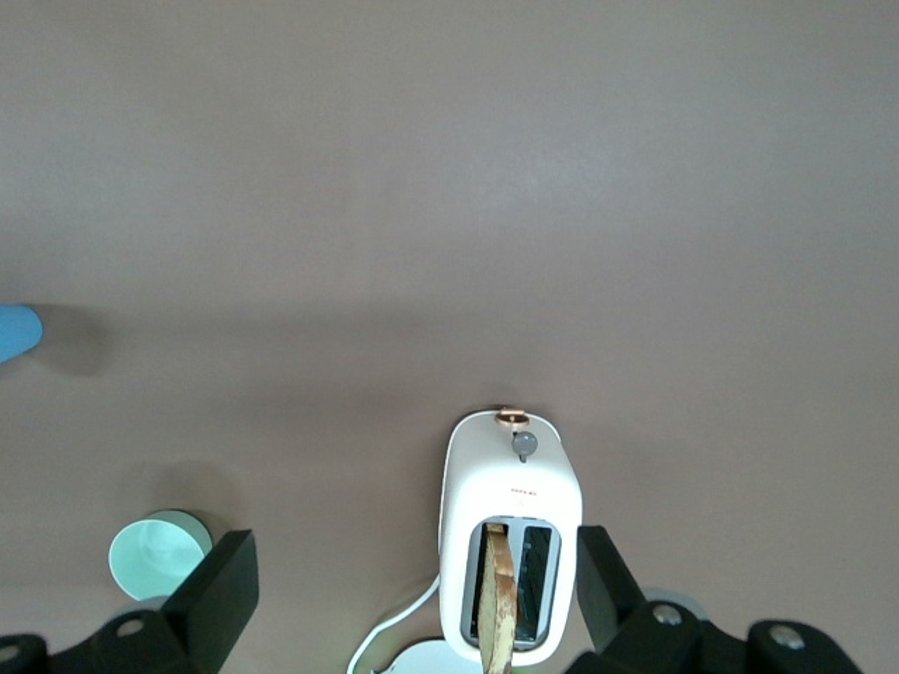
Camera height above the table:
25.1 in
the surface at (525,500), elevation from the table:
6.8 in
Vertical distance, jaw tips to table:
19.3 in
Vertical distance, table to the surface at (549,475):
6.2 in
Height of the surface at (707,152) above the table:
0.0 in
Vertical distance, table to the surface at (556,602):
6.4 in
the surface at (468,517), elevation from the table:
6.6 in
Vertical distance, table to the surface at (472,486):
6.2 in
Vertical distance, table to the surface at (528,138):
0.0 in
